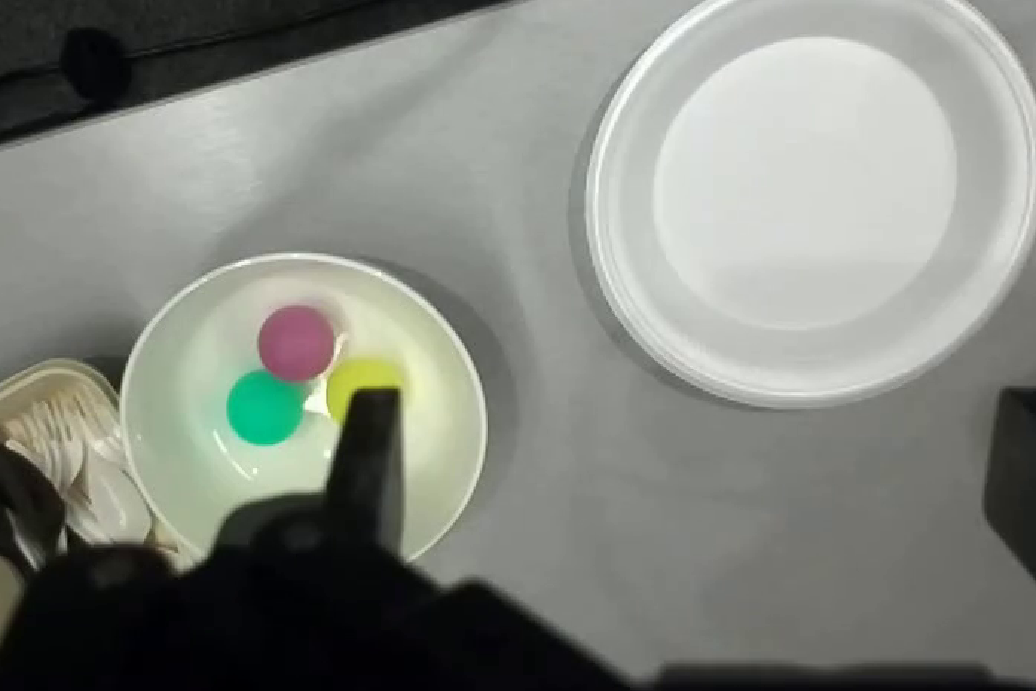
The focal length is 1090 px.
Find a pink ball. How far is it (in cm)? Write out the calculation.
Pixel: (296, 341)
Endpoints: (279, 379), (316, 306)
Apparent size = sqrt((316 - 279)^2 + (379 - 306)^2) = 82 px
Actual size: about 4.1 cm
Depth = focal length * actual size / apparent size = 1090 * 4.1 / 82 = 54.5 cm
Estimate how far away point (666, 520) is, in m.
0.622
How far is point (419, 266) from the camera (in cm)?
58.2
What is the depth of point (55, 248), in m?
0.578
